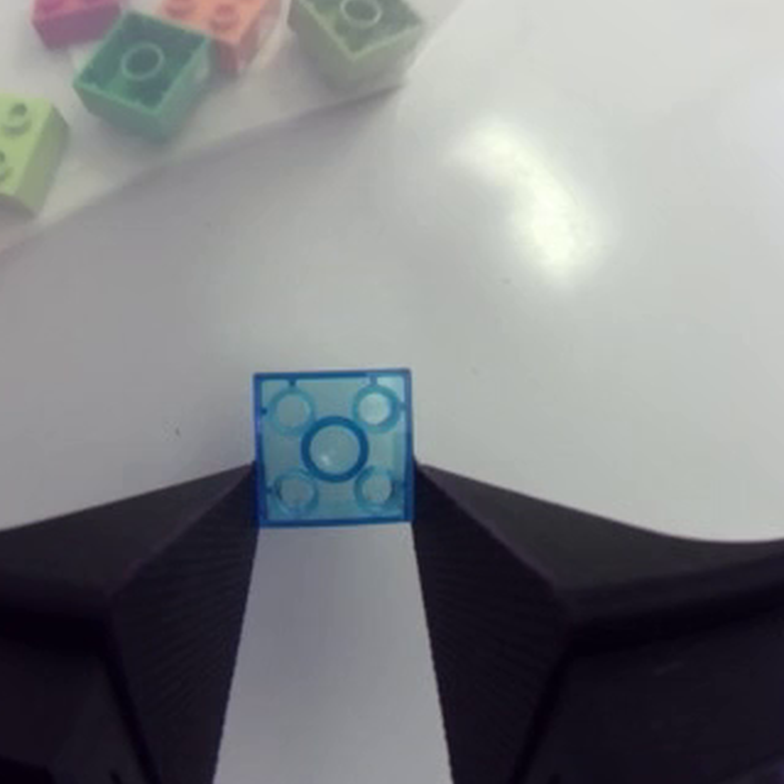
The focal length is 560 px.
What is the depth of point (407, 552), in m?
0.156
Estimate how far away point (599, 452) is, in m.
0.166
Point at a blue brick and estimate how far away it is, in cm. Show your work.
Location: (336, 449)
Edges: (256, 450), (410, 445)
Apparent size = sqrt((410 - 256)^2 + (450 - 445)^2) = 154 px
Physical size: about 3.0 cm
Distance = focal length * physical size / apparent size = 560 * 3.0 / 154 = 10.9 cm
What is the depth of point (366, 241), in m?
0.167
